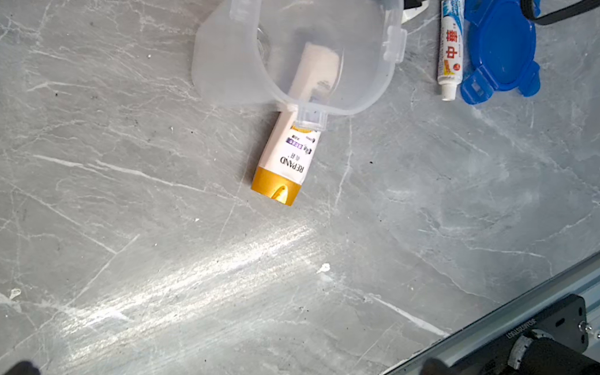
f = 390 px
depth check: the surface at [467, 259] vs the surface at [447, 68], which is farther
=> surface at [467, 259]
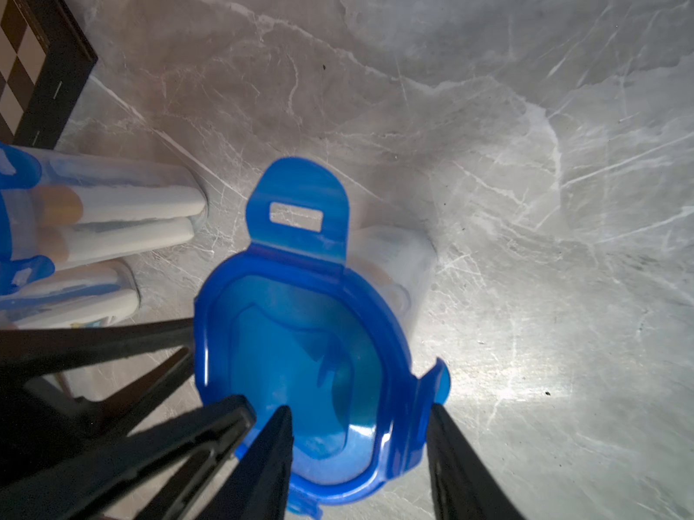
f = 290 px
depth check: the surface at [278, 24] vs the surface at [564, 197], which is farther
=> surface at [278, 24]
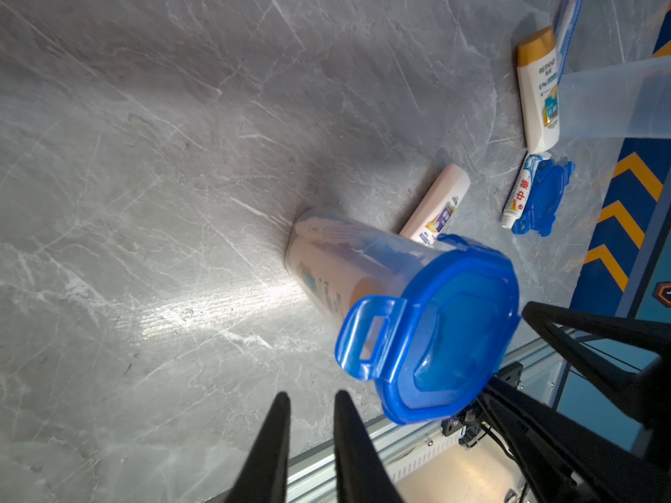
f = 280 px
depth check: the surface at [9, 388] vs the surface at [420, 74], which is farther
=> surface at [420, 74]
